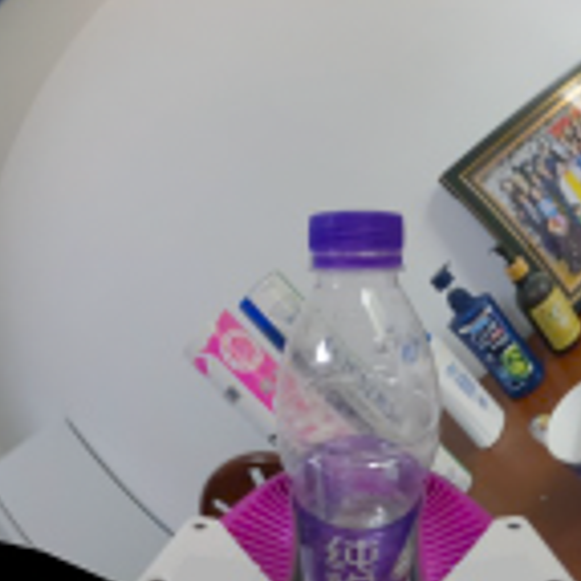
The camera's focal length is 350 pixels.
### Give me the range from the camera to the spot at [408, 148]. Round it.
60 cm, roughly.

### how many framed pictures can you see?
just one

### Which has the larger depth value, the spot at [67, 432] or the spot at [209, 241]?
The spot at [67, 432] sits farther back.

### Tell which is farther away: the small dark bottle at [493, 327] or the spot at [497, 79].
The spot at [497, 79] is more distant.

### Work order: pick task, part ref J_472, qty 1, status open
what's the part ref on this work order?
The part ref is J_472.

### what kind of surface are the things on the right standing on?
They're on a reddish-brown, wood-look surface against a plain pale wall.

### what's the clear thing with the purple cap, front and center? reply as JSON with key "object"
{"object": "plastic bottle"}

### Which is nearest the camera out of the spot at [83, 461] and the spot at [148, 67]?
The spot at [148, 67], it seems.

